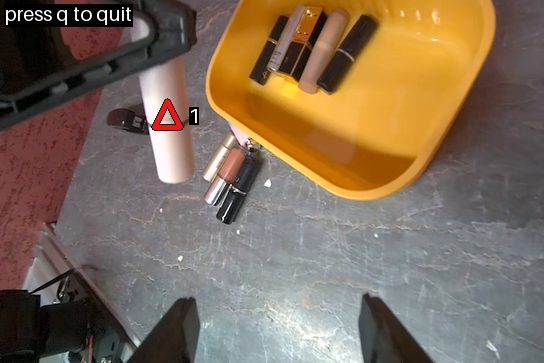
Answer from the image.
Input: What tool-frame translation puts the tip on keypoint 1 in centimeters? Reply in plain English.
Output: For the tool tip to get to keypoint 1, move it 4.8 cm left, 4.5 cm up and 5.7 cm forward.
